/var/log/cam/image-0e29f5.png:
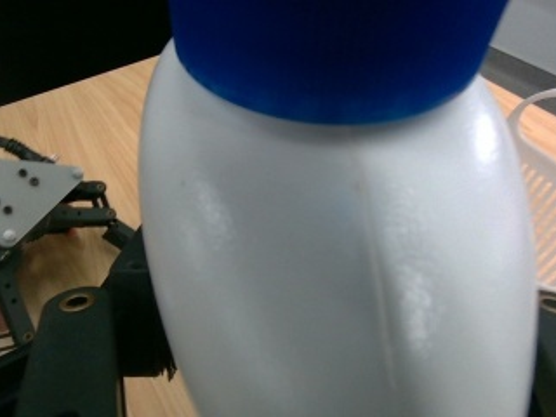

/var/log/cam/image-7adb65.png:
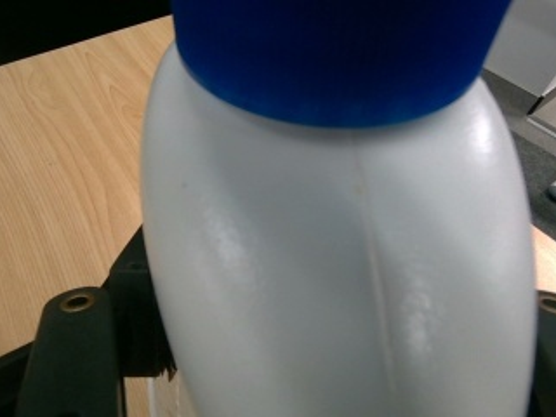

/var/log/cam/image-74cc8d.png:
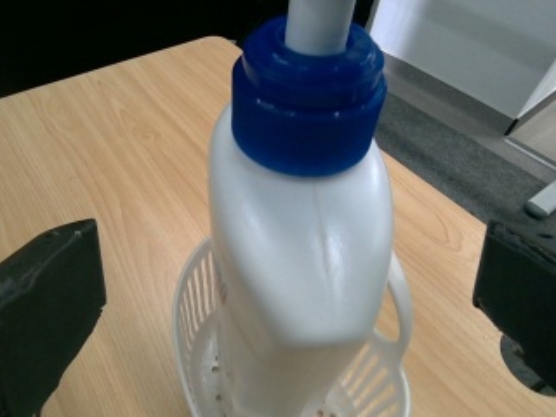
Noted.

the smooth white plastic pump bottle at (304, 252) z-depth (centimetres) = 9
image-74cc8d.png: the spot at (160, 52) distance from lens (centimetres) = 53
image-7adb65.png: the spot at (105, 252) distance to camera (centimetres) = 27
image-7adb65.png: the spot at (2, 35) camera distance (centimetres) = 99
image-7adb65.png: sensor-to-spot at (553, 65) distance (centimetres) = 130
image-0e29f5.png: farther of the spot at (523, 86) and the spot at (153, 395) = spot at (523, 86)
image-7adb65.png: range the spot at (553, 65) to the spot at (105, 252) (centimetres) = 154
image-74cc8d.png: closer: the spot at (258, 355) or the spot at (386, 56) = spot at (258, 355)
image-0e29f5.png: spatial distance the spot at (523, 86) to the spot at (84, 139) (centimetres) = 168
